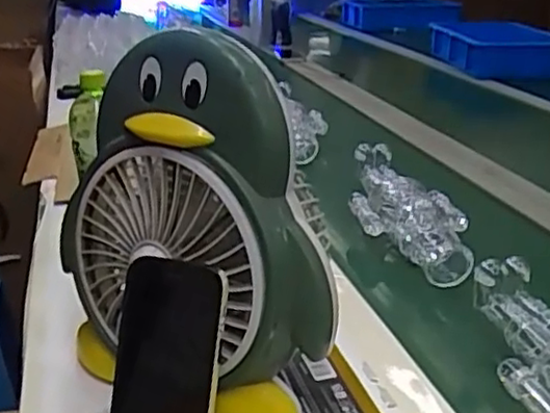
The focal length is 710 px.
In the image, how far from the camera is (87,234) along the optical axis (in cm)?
57.7

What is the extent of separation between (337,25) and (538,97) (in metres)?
1.32

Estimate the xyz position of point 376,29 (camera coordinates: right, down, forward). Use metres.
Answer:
(0.351, -0.610, 2.450)

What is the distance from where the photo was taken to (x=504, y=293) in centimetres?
65.5

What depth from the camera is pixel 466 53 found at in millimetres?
1731

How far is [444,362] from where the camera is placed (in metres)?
0.70

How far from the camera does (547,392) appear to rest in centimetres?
53.9

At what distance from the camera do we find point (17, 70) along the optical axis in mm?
1613

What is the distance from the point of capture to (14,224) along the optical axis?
1.58 metres

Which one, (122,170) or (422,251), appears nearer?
(122,170)

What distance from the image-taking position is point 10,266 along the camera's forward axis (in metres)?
1.59

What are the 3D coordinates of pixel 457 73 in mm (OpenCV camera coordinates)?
(476, -346, 1848)

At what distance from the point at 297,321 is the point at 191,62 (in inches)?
7.81

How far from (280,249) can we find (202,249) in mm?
56

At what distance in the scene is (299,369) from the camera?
0.61m

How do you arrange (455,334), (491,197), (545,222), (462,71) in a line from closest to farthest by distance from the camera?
(455,334)
(545,222)
(491,197)
(462,71)

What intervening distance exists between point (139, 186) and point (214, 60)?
11.4cm

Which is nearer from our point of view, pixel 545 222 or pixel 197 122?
pixel 197 122

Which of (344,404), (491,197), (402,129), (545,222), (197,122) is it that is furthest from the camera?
(402,129)

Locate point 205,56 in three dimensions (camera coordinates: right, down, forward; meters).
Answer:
(-0.048, -0.104, 0.492)

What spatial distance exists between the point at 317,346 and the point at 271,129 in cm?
16.1

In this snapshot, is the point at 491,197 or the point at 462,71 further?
the point at 462,71

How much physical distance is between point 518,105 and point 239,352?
1.41m
